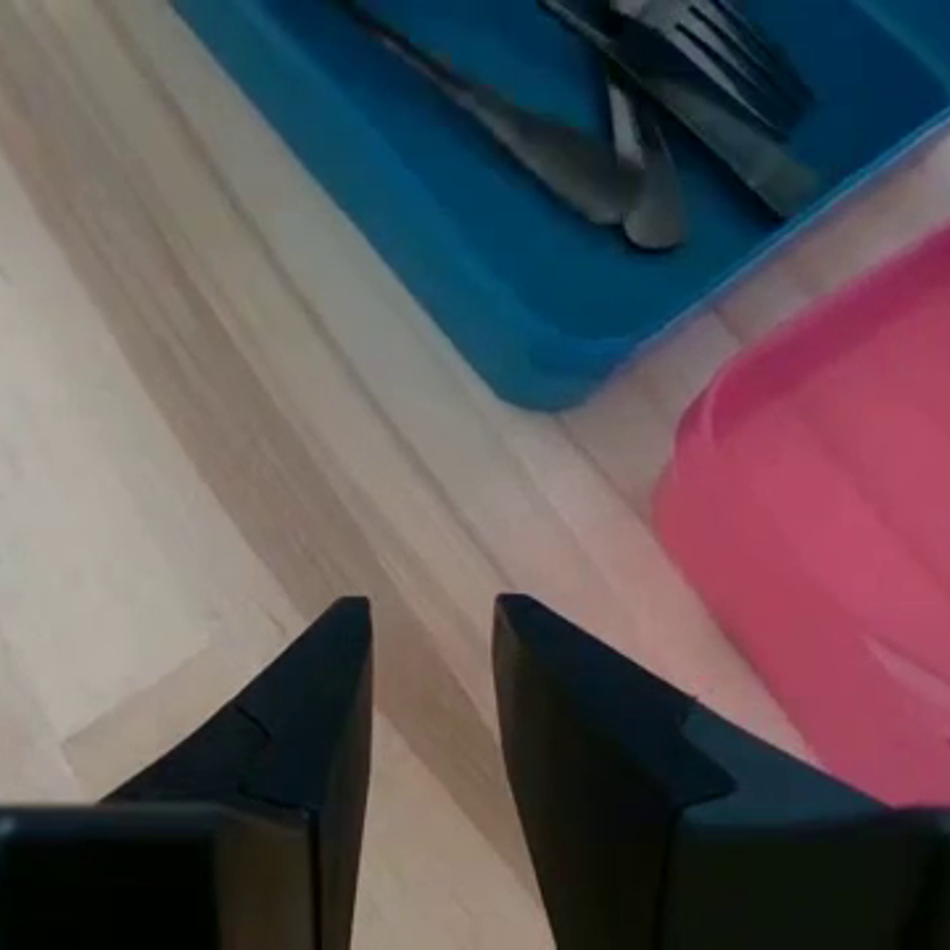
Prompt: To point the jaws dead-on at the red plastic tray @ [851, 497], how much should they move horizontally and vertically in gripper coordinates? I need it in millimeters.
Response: Right 117 mm, down 27 mm.

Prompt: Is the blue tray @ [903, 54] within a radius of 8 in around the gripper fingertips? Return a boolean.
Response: False

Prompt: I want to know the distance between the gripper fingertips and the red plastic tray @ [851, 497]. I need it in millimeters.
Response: About 164 mm.

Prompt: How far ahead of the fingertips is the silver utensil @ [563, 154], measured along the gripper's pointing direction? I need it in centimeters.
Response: About 17.3 cm.

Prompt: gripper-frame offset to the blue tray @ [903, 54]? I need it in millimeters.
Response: Right 152 mm, up 86 mm, forward 189 mm.

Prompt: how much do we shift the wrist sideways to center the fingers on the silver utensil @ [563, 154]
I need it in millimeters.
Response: Right 47 mm.

